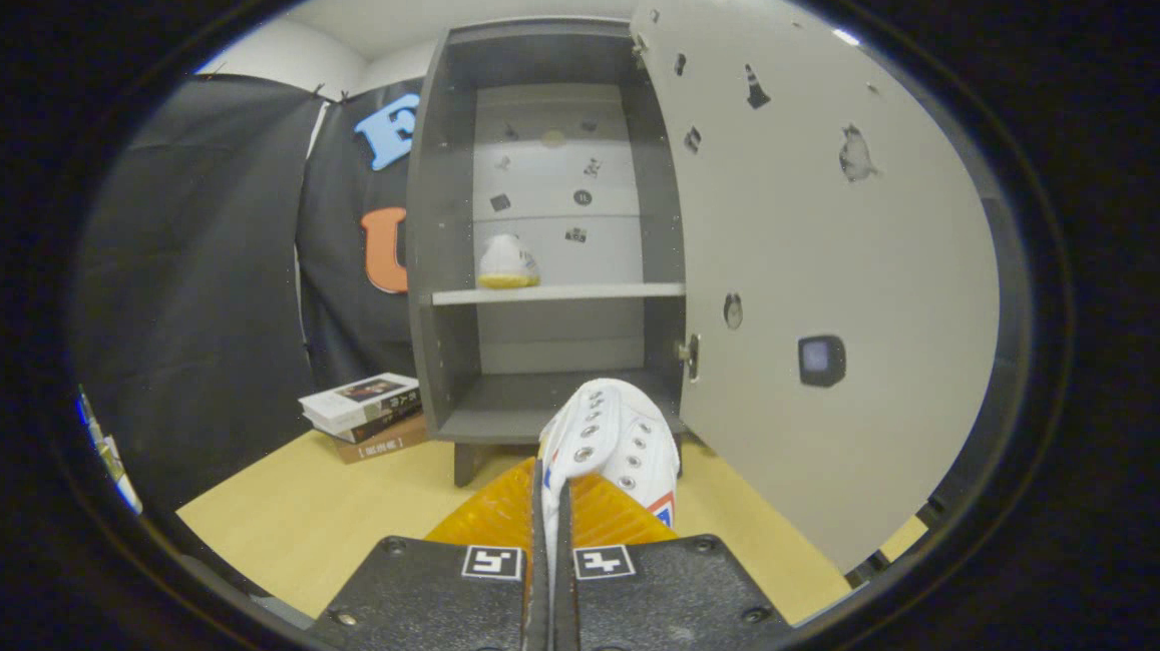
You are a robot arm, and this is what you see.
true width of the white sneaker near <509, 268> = 6.6cm
